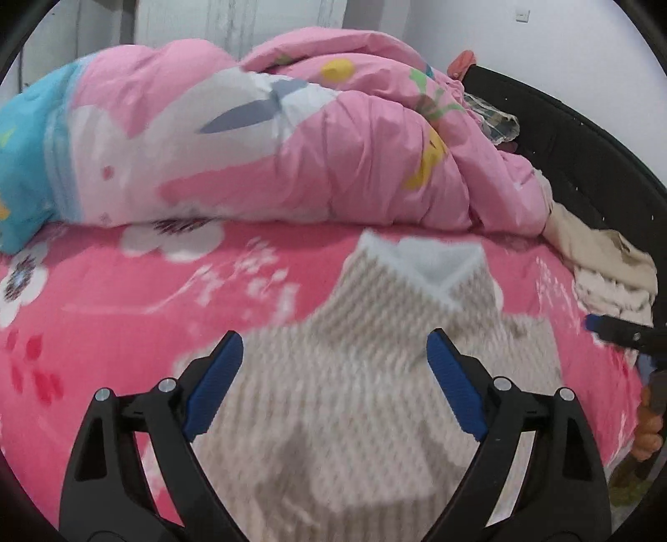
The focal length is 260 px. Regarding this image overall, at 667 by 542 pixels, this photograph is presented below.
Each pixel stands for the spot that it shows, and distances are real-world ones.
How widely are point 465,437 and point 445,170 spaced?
0.362 m

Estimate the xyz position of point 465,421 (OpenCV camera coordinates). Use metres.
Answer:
(0.044, 0.053, 0.067)

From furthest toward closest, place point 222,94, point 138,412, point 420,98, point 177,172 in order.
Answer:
point 420,98 > point 177,172 > point 222,94 > point 138,412

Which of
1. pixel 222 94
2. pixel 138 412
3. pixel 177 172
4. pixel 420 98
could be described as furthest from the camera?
pixel 420 98

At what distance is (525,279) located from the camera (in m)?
0.375

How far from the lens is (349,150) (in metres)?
0.314

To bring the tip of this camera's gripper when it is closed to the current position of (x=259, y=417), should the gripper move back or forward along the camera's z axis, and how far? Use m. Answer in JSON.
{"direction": "forward", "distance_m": 0.036}

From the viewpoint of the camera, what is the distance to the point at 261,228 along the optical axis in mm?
379

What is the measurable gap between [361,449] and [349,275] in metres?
0.154

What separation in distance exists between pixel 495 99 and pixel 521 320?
1.216m

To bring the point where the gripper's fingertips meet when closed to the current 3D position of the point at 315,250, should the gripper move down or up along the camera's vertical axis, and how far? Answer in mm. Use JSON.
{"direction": "up", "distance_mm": 57}

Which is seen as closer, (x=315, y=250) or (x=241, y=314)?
(x=241, y=314)

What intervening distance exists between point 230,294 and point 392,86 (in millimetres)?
393

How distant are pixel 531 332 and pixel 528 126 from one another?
39.63 inches

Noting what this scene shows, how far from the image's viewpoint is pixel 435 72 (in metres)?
0.503

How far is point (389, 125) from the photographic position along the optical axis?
1.039 ft

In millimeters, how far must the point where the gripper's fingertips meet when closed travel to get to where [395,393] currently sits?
106

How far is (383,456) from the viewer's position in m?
0.152

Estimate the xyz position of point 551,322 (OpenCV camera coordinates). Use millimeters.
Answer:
(366, 97, 309)

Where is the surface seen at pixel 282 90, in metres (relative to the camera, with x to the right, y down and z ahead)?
(-0.071, -0.237, 0.283)

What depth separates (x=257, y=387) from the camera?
0.604ft

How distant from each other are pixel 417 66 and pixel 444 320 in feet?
1.688

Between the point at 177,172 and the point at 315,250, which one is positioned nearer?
the point at 177,172

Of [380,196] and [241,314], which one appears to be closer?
[241,314]

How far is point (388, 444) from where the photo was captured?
6.22 inches

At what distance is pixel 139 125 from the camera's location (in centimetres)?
21.0

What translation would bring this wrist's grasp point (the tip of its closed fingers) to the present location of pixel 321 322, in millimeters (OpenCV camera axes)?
(-13, 20, 114)
